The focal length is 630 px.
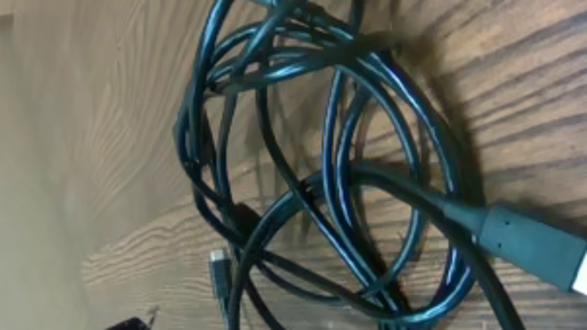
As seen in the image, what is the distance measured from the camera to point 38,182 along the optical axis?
0.926 meters

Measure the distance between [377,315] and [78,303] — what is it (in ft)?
2.580

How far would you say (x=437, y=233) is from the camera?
0.693ft

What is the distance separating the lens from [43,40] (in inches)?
28.69

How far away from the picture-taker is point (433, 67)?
7.70 inches

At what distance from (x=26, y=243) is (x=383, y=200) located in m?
0.803

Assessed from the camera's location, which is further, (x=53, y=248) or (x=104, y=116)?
(x=53, y=248)

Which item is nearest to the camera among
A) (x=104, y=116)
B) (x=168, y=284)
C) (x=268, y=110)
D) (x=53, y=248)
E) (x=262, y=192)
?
(x=268, y=110)

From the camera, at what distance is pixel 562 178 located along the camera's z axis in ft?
0.553

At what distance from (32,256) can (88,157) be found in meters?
0.328

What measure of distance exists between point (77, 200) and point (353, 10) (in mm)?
652

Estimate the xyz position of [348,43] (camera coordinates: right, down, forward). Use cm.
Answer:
(1.5, -3.6, 19.5)

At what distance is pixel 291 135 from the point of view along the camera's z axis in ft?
0.903

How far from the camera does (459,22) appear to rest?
18.4 cm

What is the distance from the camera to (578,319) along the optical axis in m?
0.173

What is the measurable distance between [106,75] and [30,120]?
0.498m

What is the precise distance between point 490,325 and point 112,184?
0.459 meters

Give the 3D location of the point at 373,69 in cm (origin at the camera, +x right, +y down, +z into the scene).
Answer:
(2.2, -2.8, 19.5)

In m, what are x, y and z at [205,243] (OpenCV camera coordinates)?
(-0.056, 0.049, 0.397)

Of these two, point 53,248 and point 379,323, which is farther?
point 53,248

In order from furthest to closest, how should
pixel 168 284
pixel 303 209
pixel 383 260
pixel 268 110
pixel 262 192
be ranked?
pixel 168 284 > pixel 262 192 > pixel 268 110 > pixel 303 209 > pixel 383 260

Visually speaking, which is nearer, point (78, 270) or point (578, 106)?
point (578, 106)

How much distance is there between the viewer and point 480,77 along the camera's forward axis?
18.2cm
